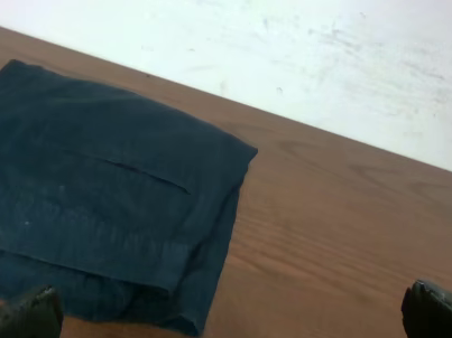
Operator: Which way is the black garment at pixel 57,184, left or right of the gripper jaws?
Robot: Left
Operator: Quick one: depth of the black garment at pixel 57,184? Round it.
Robot: 27 cm
